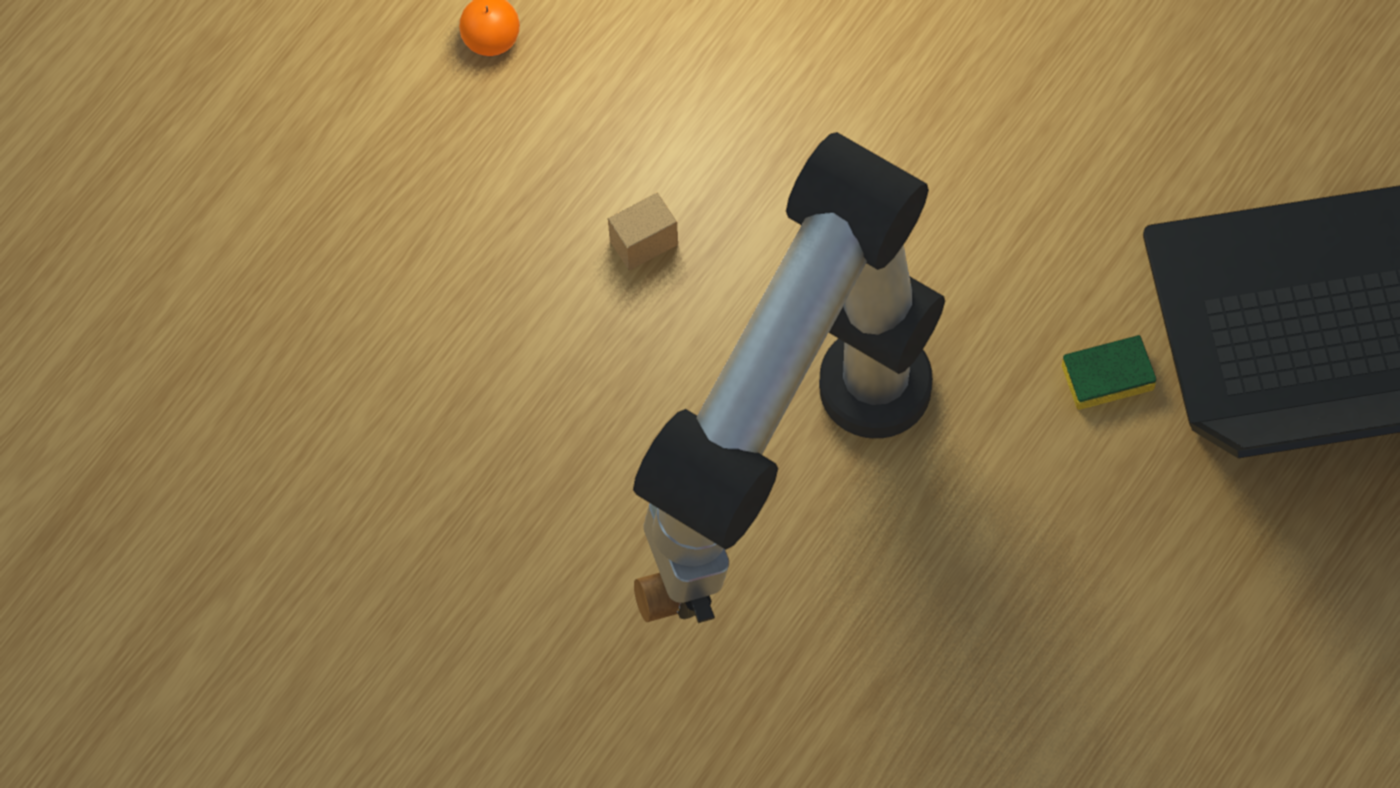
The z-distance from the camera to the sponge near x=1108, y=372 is 11.9 ft.
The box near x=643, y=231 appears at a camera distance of 12.0 ft.
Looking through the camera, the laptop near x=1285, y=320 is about 12.0 ft away.
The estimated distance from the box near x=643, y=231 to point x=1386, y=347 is 2.6 ft.
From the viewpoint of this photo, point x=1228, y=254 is 12.1 ft away.
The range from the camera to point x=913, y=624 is 11.6 ft.
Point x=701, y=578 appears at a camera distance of 10.5 ft.
